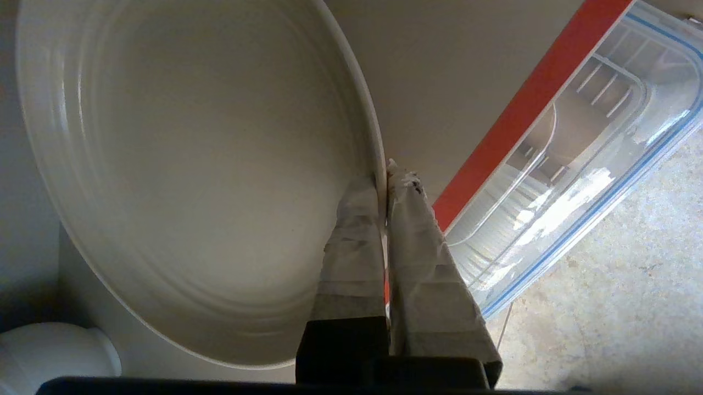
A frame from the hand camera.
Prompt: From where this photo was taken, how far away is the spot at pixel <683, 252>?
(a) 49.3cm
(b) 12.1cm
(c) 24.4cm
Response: (a)

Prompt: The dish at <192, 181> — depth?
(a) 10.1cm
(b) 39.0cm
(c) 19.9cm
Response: (c)

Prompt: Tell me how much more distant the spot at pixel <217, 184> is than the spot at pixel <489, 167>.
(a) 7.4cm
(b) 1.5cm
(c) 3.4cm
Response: (a)

